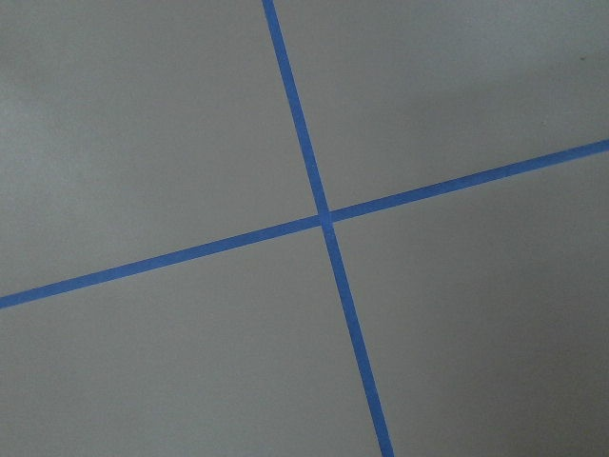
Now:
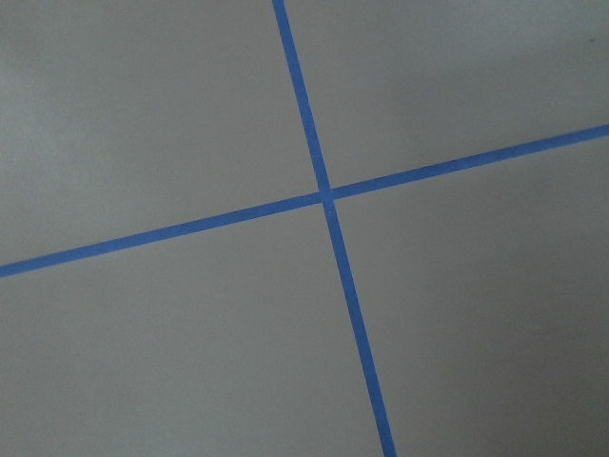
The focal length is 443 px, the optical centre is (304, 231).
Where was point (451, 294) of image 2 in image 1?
[449, 312]
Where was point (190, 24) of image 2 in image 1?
[190, 54]
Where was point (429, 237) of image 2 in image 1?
[426, 257]
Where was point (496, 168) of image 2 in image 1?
[490, 188]
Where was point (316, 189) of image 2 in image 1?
[315, 213]
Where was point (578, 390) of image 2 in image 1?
[576, 404]
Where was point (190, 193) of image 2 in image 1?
[193, 219]
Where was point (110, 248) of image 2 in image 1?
[118, 274]
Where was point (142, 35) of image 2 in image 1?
[143, 67]
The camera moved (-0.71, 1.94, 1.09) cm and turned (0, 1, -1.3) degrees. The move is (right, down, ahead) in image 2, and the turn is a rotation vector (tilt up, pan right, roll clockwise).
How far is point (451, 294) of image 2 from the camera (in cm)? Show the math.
Same point in image 1: (449, 312)
Lens distortion: small
With the camera's turn undone = (449, 312) rotated by (0, -1, 1.3) degrees = (439, 315)
Parallax in y = 315 - 294 = 21 px
Pixels from centre = 315 - 231 = 84 px
Depth = (focal length * move down - pixels from centre * move ahead) / parallax = (443 * 1.94 - 84 * 1.09) / 21 = (859.42 - 91.56) / 21 = 767.86 / 21 = 36.6 cm
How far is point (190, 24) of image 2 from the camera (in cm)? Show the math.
Same point in image 1: (190, 54)
Lens distortion: small
With the camera's turn undone = (190, 54) rotated by (0, -1, 1.3) degrees = (186, 51)
Parallax in y = 51 - 24 = 27 px
Pixels from centre = 51 - 231 = -180 px
Depth = (focal length * move down - pixels from centre * move ahead) / parallax = (443 * 1.94 - (-180) * 1.09) / 27 = (859.42 - (-196.2)) / 27 = 1055.62 / 27 = 39.1 cm
